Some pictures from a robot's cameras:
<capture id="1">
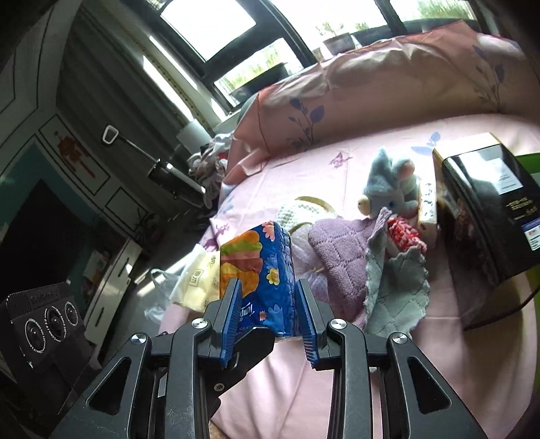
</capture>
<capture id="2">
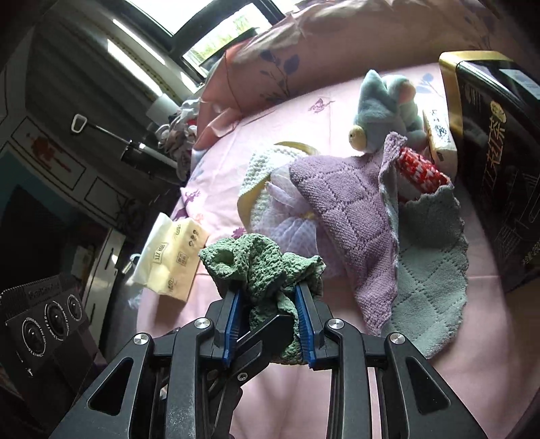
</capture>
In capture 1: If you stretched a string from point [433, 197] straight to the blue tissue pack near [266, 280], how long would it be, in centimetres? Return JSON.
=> {"estimate_cm": 21.3}
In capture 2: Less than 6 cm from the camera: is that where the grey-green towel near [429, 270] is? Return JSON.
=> {"estimate": false}
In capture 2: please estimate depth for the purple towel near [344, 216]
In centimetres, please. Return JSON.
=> {"estimate_cm": 14.7}
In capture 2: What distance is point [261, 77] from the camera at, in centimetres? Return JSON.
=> {"estimate_cm": 44.6}
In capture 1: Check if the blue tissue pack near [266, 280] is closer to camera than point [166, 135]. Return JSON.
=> {"estimate": true}
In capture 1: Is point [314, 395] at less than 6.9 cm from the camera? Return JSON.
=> {"estimate": false}
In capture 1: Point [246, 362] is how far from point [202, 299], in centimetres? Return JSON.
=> {"estimate_cm": 25.2}
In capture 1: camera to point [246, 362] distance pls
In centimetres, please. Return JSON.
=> {"estimate_cm": 8.6}
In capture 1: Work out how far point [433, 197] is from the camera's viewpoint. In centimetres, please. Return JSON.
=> {"estimate_cm": 18.2}
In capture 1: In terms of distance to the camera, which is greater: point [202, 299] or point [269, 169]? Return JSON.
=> {"estimate": "point [269, 169]"}
